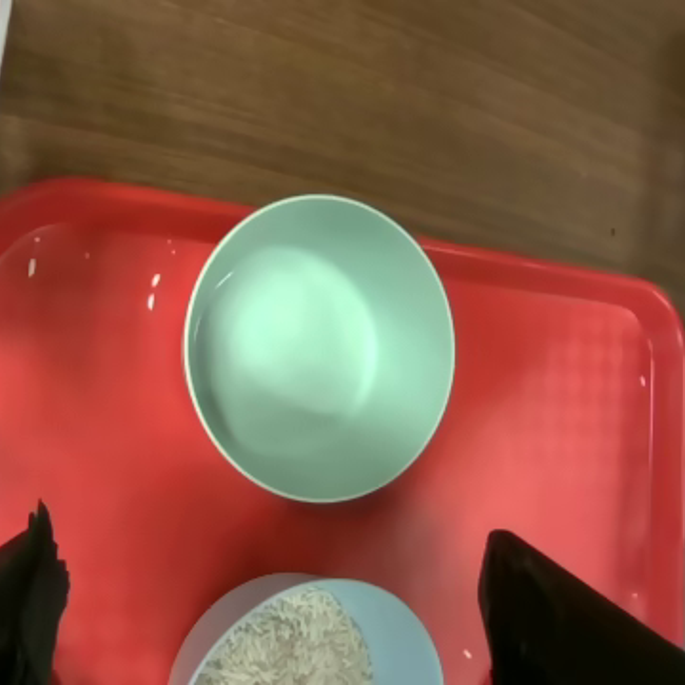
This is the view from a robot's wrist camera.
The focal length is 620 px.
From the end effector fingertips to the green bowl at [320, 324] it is 20.4 cm.
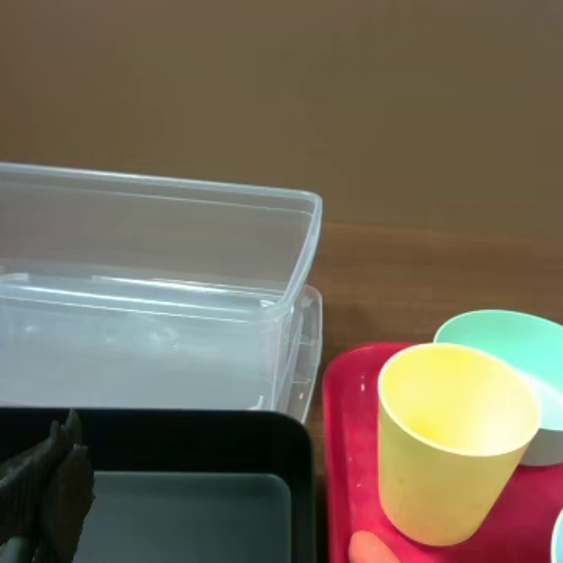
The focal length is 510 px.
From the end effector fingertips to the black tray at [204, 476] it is 22.1 cm.
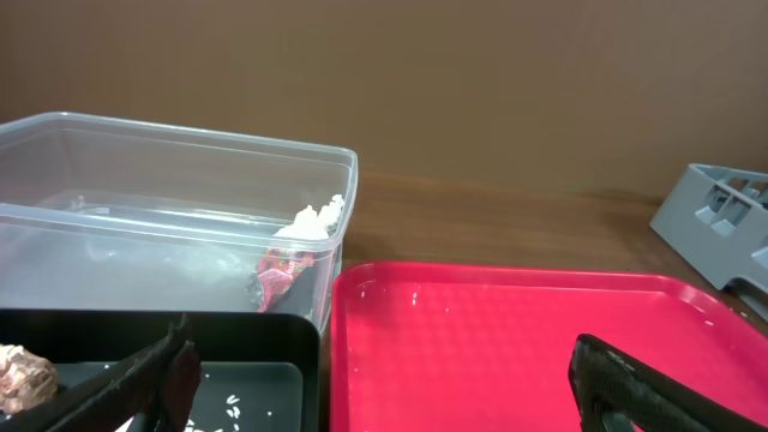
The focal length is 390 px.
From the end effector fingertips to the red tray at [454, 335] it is 25.7 cm.
